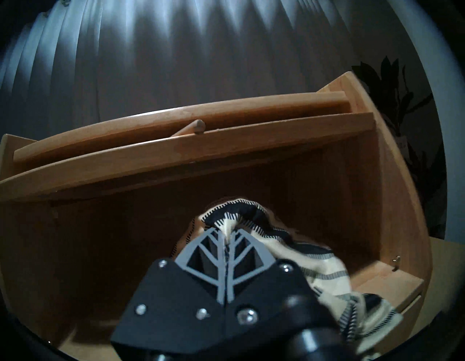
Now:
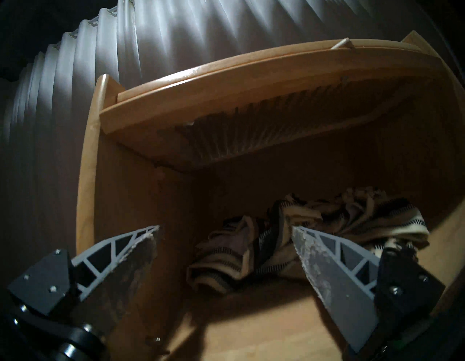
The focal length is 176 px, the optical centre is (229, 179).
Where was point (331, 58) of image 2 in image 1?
[167, 147]
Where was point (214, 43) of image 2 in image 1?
[177, 39]
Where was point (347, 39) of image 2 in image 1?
[198, 121]
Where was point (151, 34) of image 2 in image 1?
[115, 21]
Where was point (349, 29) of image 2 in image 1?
[315, 39]
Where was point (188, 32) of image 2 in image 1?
[153, 22]
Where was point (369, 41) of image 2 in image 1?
[260, 98]
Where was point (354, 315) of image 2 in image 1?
on the gripper
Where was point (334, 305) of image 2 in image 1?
on the gripper
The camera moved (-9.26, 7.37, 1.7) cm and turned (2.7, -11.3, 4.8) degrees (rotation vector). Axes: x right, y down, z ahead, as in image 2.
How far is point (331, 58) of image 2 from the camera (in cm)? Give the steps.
Same point in image 1: (167, 147)
Lens distortion: too large to triangulate
Depth by eye ≈ 11.1 cm
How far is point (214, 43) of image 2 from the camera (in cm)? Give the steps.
Same point in image 1: (177, 39)
Lens distortion: too large to triangulate
Depth by eye ≈ 106.8 cm
